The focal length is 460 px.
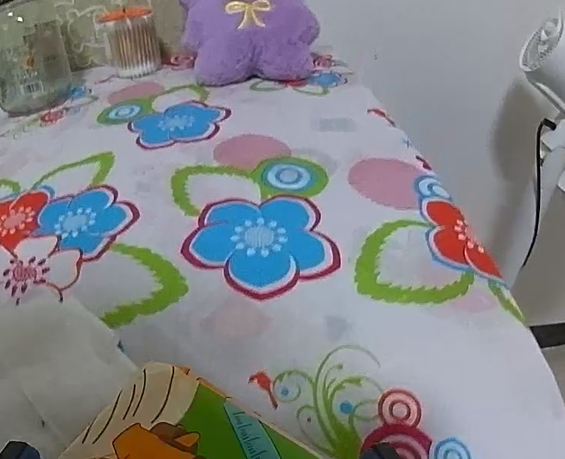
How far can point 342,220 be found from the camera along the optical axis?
259 millimetres

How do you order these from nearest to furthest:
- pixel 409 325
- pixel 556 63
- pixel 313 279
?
1. pixel 409 325
2. pixel 313 279
3. pixel 556 63

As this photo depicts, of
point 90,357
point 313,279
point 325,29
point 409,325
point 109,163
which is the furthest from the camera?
point 325,29

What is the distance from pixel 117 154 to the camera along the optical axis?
33.1 cm

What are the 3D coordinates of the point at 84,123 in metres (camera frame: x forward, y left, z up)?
(0.389, 0.173, 0.103)

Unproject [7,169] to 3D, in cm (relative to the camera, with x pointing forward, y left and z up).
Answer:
(33.1, 21.8, 5.9)

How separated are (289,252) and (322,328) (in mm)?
52

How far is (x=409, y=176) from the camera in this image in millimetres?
301

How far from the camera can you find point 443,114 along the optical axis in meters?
0.66

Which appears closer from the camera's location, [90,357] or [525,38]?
[90,357]

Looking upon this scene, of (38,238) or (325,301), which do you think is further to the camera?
(38,238)

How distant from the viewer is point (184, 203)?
0.893 ft

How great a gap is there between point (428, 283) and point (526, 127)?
0.60 meters

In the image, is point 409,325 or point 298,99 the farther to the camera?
point 298,99

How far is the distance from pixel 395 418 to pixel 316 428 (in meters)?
0.03

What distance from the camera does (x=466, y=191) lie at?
2.438ft

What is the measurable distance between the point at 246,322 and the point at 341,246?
0.07m

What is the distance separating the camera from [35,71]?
407mm

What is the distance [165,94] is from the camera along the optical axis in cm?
43.1

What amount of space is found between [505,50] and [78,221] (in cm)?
63.3

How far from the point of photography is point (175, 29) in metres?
0.54

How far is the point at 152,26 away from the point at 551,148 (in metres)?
0.50

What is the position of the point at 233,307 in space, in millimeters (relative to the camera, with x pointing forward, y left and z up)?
(204, 22, -35)
